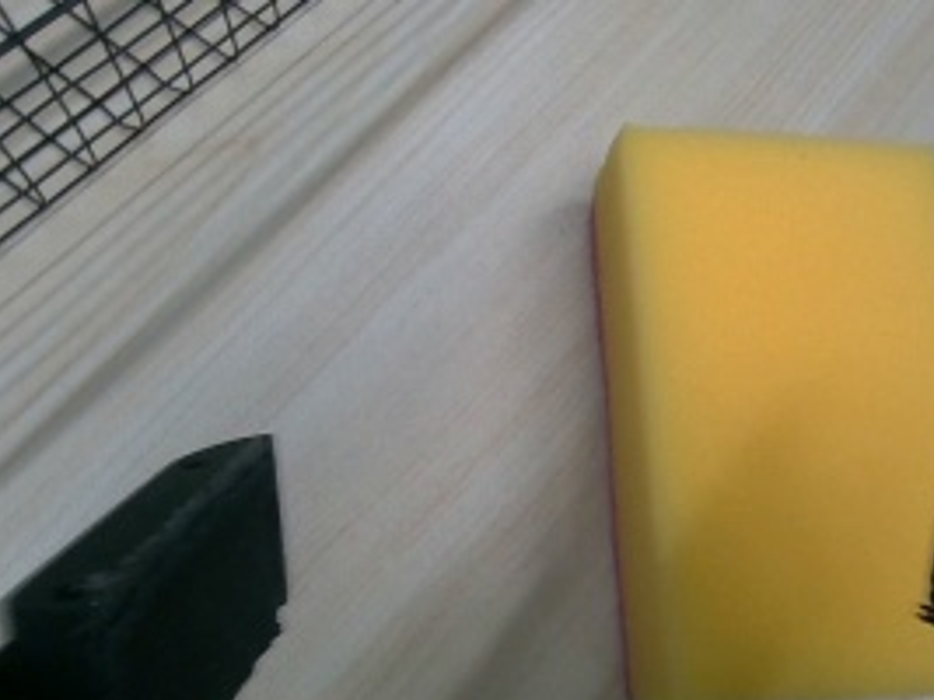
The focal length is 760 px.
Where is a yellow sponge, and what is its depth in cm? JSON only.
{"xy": [795, 351], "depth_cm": 13.9}
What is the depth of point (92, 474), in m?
0.143
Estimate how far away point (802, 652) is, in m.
0.124
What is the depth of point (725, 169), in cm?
14.9
